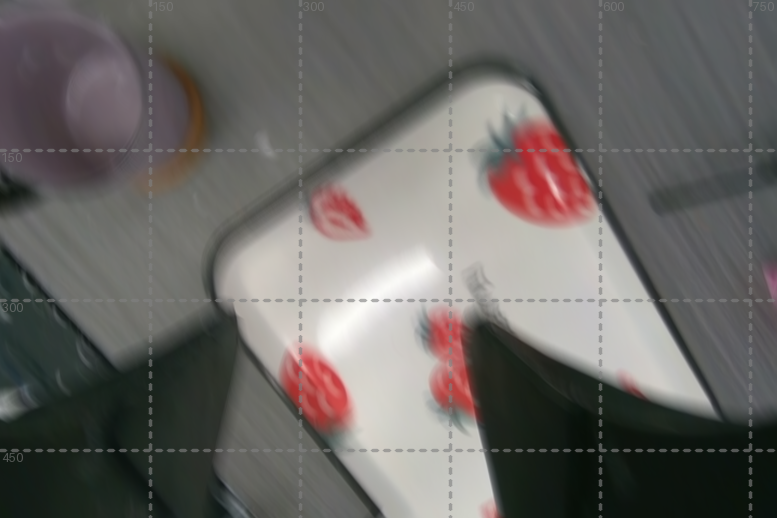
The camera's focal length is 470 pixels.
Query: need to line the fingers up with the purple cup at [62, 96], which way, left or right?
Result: Left.
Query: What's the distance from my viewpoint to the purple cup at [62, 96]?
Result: Approx. 28.3 cm.
